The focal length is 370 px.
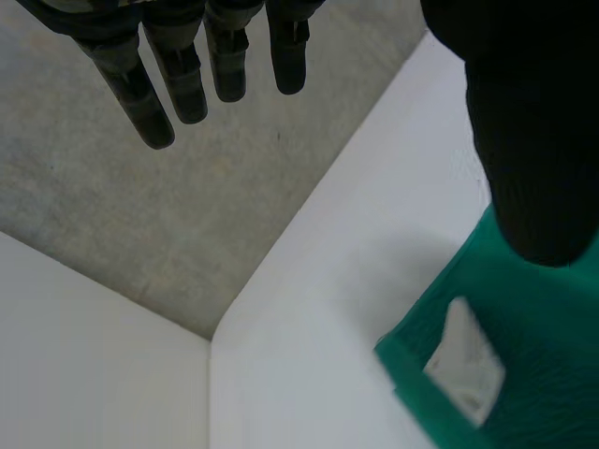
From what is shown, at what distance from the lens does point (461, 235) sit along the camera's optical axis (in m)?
0.271

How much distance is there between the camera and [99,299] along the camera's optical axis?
54.2 cm

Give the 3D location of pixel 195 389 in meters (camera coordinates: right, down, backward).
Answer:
(-0.141, 0.217, -0.489)

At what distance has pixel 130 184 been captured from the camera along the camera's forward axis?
1.859ft

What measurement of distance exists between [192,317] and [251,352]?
21.4 centimetres

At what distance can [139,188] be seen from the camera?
1.872 ft

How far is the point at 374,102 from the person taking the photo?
620 millimetres

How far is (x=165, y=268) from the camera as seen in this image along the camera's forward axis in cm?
60.8

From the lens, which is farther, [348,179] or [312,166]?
[312,166]

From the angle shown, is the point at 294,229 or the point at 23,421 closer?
the point at 23,421

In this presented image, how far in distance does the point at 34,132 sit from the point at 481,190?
1.914 feet

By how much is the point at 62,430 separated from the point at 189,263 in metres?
0.313

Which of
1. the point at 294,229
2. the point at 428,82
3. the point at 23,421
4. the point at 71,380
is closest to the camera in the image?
the point at 23,421

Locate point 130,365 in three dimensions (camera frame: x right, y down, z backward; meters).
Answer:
(-0.212, 0.172, -0.456)

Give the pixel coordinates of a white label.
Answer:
[464,360]

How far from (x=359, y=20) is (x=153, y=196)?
434 mm

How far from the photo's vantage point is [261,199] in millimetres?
617

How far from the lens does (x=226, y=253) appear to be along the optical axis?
0.625 meters
